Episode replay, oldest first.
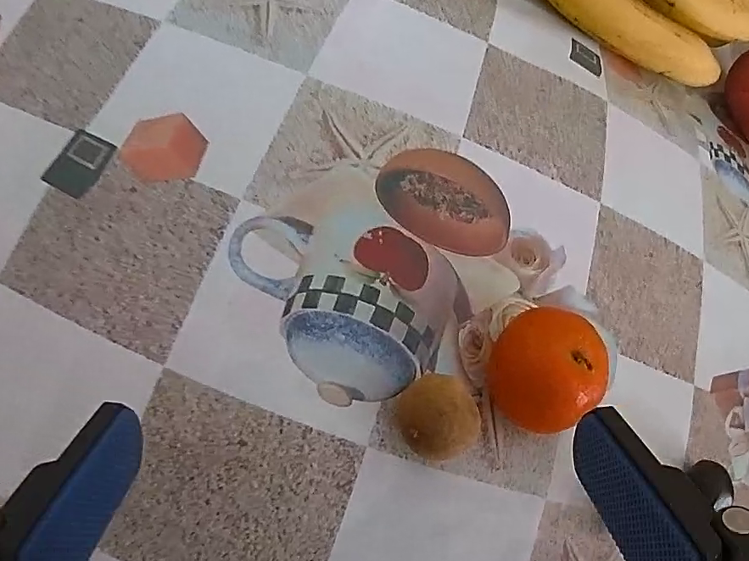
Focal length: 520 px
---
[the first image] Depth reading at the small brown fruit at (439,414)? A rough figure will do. 14 centimetres.
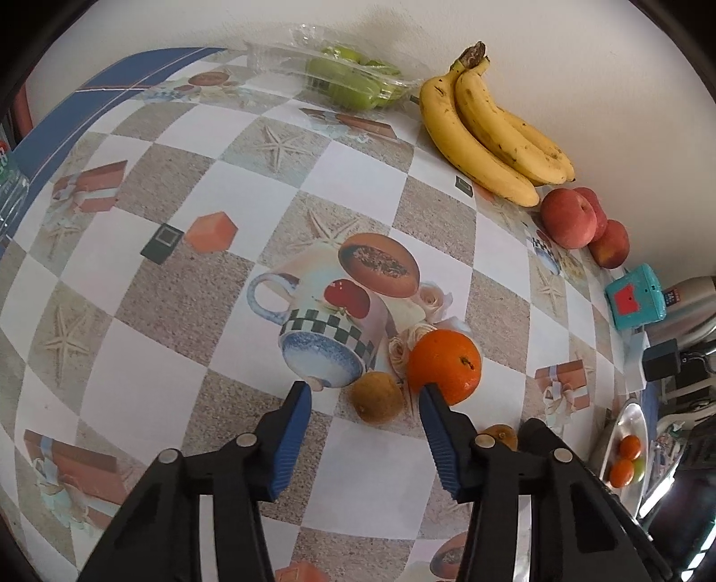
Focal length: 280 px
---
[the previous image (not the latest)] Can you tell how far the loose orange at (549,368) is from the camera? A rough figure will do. 14 centimetres.
